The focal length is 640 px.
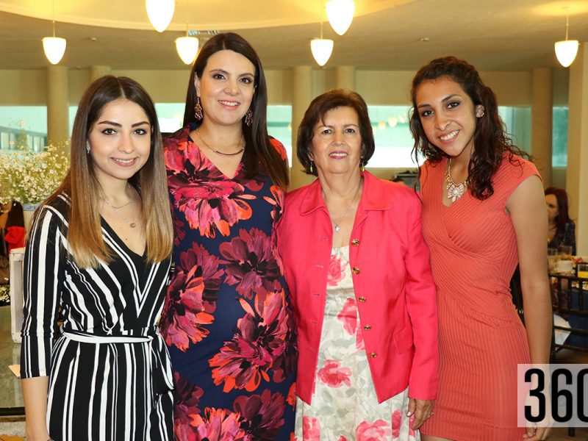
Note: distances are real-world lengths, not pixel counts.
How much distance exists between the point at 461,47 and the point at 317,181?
826cm

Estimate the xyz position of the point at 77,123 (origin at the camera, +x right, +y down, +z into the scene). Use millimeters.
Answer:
(-655, -292, 1943)

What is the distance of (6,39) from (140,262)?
8.76 metres

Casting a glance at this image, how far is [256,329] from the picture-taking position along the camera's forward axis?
7.37ft

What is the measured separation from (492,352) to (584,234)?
27.3 ft

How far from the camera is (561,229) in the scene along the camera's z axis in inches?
239

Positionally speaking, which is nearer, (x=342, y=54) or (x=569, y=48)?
(x=569, y=48)

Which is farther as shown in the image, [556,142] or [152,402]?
[556,142]

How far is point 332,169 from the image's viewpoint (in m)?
2.36

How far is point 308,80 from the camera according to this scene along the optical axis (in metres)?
12.0

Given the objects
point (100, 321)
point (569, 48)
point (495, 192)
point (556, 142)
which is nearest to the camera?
point (100, 321)

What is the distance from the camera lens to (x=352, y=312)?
2293 millimetres

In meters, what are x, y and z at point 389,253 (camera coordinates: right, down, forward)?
(0.35, 0.12, 2.33)

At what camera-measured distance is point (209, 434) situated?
219 cm

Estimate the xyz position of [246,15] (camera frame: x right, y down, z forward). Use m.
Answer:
(-0.63, -2.75, 8.60)

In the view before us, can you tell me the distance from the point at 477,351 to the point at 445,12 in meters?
6.26

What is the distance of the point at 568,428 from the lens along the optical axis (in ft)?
14.9

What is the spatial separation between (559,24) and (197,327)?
25.7ft

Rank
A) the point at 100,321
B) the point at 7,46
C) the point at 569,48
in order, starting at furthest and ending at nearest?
1. the point at 7,46
2. the point at 569,48
3. the point at 100,321

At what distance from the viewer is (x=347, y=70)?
472 inches

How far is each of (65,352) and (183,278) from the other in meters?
0.48

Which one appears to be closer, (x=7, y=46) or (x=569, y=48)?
(x=569, y=48)

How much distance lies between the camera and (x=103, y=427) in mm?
1875
